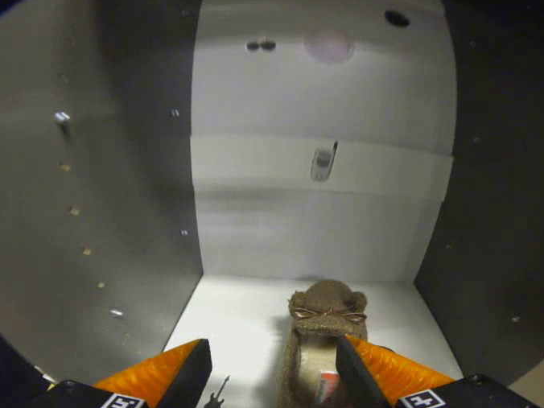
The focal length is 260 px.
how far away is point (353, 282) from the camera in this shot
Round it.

37cm

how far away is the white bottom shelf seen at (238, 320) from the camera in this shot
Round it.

29cm

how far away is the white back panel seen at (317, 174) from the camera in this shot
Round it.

32cm

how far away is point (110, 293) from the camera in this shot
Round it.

16cm

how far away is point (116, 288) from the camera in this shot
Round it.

17cm

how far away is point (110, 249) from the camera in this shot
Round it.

17cm

